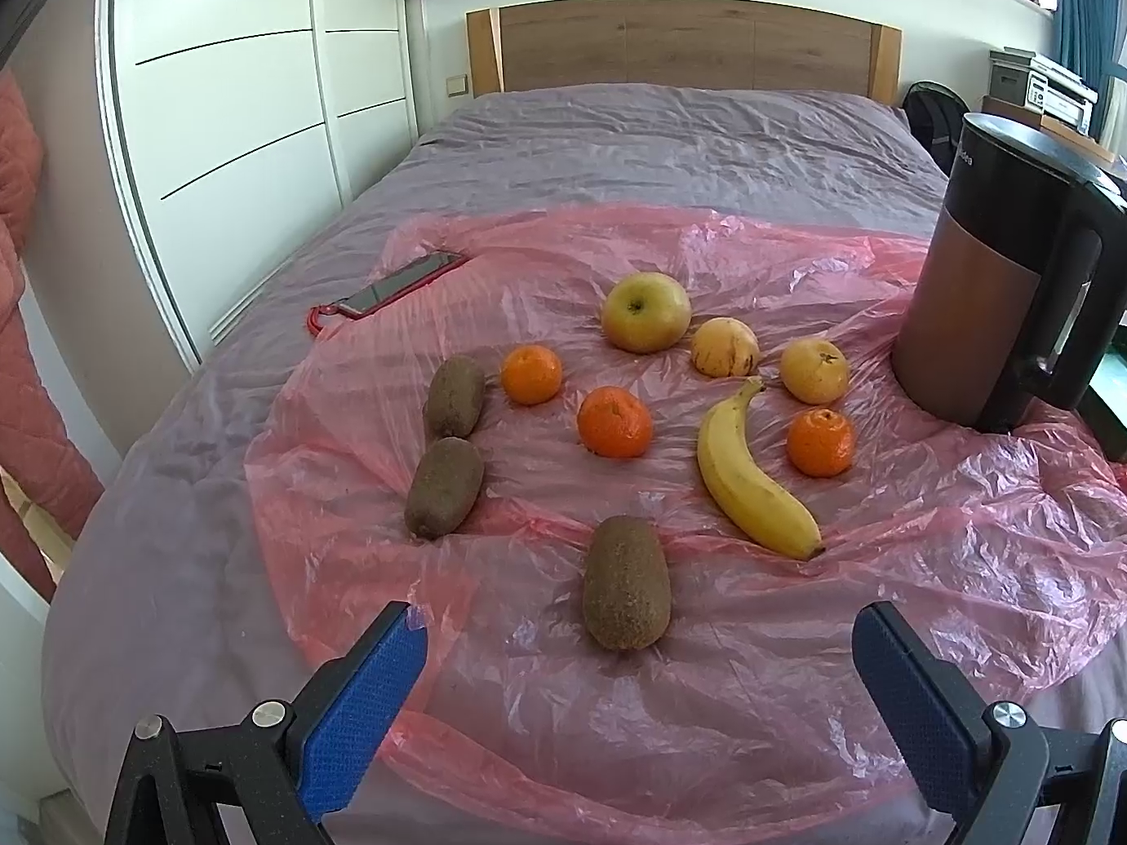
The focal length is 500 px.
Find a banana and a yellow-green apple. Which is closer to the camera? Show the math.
Banana: at (752, 474), depth ~ 27.5 cm
Yellow-green apple: at (645, 312), depth ~ 37.5 cm
Depths: 27.5 < 37.5
Closer to the camera: banana
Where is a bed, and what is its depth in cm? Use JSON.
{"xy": [674, 148], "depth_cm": 92.2}
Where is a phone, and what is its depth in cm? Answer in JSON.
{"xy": [401, 282], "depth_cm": 52.0}
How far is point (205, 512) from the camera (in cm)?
27.8
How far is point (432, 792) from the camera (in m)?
0.159
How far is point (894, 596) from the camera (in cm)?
22.5
